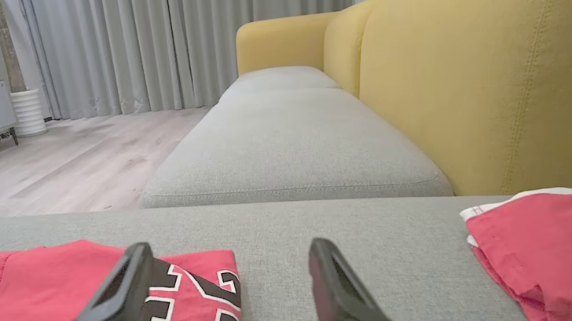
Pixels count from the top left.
<question>Which has the lower depth value, the surface at column 463, row 302 or the surface at column 56, row 60?</question>
<answer>The surface at column 463, row 302</answer>
<question>What distance is the surface at column 177, row 242 from the camera at?</question>
<answer>372 mm</answer>
<question>The surface at column 64, row 236 or the surface at column 370, row 38, farther from camera?</question>
<answer>The surface at column 370, row 38</answer>
<question>Can you tell how far the surface at column 27, row 269 is from the camera?</question>
<answer>258 mm</answer>
<question>Are the camera and the surface at column 320, row 54 separated by more than 7000 mm? True or false?</question>
<answer>False</answer>
<question>Taking depth into account, what's the distance between the surface at column 27, row 269 and the surface at column 463, row 302?</question>
<answer>319 mm</answer>
